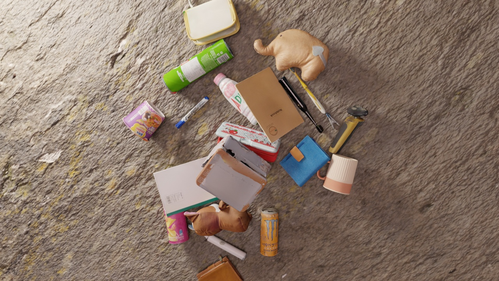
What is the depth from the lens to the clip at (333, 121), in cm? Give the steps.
Opposite edges: (325, 113), (338, 126)
Physical size across the view ≈ 5.8 cm
Apparent size = √((338 - 325)² + (126 - 113)²) = 18 px
Focal length ≈ 360 px
Distance from the camera = focal length · physical size / apparent size = 360 · 5.8 / 18 = 116.0 cm
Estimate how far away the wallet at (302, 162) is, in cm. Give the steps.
Opposite edges: (289, 175), (320, 146)
Physical size across the view ≈ 13.1 cm
Apparent size = √((320 - 289)² + (175 - 146)²) = 42 px
Distance from the camera = focal length · physical size / apparent size = 360 · 13.1 / 42 = 112.3 cm
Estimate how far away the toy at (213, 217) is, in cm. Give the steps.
Opposite edges: (183, 214), (248, 206)
Physical size across the view ≈ 21.1 cm
Apparent size = √((248 - 183)² + (214 - 206)²) = 65 px
Distance from the camera = focal length · physical size / apparent size = 360 · 21.1 / 65 = 116.9 cm
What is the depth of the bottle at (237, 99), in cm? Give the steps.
Opposite edges: (219, 73), (255, 124)
Physical size across the view ≈ 20.0 cm
Apparent size = √((255 - 219)² + (124 - 73)²) = 62 px
Distance from the camera = focal length · physical size / apparent size = 360 · 20.0 / 62 = 116.1 cm
